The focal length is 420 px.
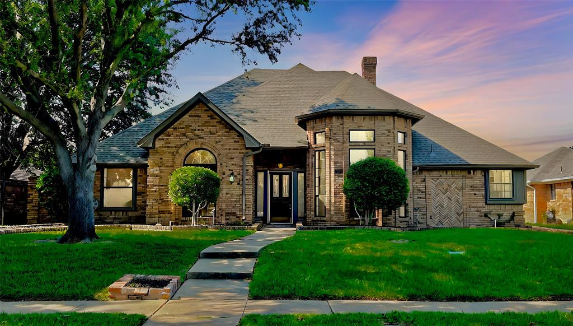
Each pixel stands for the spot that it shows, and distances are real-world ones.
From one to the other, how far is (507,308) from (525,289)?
1249 mm

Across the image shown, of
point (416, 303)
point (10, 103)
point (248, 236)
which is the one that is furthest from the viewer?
point (248, 236)

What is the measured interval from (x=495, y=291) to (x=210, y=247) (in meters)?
6.21

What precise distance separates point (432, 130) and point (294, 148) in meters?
8.33

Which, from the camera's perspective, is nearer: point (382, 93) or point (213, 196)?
point (213, 196)

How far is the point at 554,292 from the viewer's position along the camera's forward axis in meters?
7.00

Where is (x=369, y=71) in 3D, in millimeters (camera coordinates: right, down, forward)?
(4771, -5221, 23906)

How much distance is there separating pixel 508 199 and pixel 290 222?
1039 centimetres

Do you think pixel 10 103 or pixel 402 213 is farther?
pixel 402 213

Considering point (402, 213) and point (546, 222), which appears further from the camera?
point (546, 222)

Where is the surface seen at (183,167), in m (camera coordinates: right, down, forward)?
(-3.94, 0.18, 15.96)

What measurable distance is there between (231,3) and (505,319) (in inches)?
440

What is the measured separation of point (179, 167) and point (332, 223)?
6766 mm

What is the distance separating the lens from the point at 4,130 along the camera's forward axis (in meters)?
20.3

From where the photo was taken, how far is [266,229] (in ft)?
52.9

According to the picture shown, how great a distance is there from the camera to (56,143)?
11.5 meters

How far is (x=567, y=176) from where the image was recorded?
85.4 ft

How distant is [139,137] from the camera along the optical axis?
65.5 ft

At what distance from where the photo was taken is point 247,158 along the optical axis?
17.3 metres

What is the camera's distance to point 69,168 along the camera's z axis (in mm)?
11602

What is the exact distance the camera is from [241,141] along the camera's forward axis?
17266mm

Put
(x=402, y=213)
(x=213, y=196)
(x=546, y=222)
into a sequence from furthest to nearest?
1. (x=546, y=222)
2. (x=402, y=213)
3. (x=213, y=196)

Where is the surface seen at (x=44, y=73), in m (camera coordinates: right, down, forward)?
(-6.09, -2.26, 10.47)
